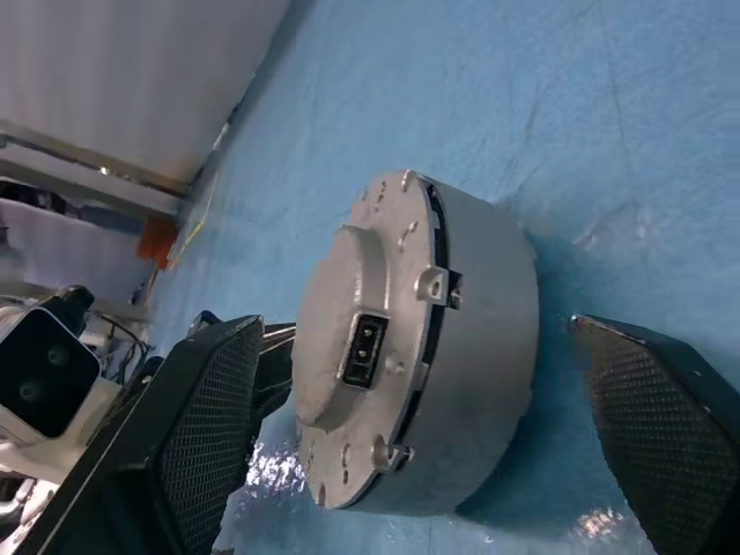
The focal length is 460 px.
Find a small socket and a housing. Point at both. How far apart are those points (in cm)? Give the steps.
Small socket: at (360, 345), depth ≈ 10.7 cm
Housing: at (486, 348), depth ≈ 9.9 cm
Offset in the image plane ≈ 2.7 cm
Depth offset = 10.7 - 9.9 = 0.8 cm
Total distance = √(offset in the image plane² + depth offset²) = √(2.7² + 0.8²) = 2.8 cm
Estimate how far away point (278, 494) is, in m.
0.237
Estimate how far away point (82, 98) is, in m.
0.771
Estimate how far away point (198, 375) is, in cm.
7.1
